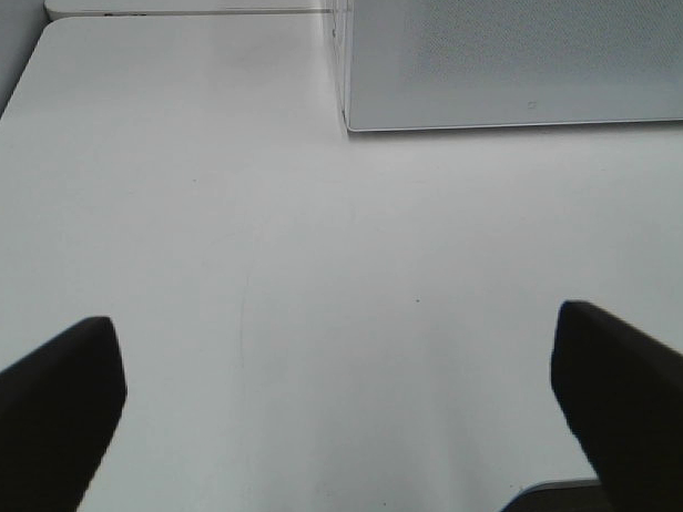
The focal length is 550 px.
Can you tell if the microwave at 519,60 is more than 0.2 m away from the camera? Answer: Yes.
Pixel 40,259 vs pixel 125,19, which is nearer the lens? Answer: Pixel 40,259 is closest.
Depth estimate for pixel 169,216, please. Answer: About 0.453 m from the camera.
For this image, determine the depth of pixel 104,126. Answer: That's 0.525 m.
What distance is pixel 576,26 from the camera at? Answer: Around 0.435 m.
